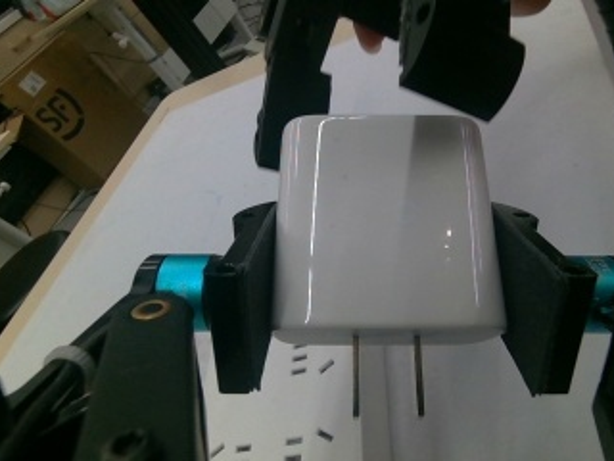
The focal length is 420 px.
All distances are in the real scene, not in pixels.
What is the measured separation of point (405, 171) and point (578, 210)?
0.15 meters

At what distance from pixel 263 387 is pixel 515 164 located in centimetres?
18.6

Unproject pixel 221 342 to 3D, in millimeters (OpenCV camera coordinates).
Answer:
(-15, 20, 78)

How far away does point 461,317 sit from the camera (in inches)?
3.27

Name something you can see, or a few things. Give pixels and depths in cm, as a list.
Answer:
- white charger (382, 231): 9.1 cm

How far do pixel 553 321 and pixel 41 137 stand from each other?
274.1cm

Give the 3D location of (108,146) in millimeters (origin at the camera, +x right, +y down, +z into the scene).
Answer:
(-1157, -490, 2544)

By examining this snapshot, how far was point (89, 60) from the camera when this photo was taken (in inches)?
98.47

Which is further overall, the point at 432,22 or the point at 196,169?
the point at 196,169

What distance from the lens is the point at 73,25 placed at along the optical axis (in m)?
2.45

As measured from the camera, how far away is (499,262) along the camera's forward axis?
0.09 meters

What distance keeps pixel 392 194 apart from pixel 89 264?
1.357ft

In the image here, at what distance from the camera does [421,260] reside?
88mm

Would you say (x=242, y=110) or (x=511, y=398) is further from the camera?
(x=242, y=110)

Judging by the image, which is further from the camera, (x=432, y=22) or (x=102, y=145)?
(x=102, y=145)

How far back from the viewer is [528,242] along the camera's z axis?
0.261 ft

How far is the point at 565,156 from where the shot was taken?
0.22m

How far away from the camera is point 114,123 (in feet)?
8.47
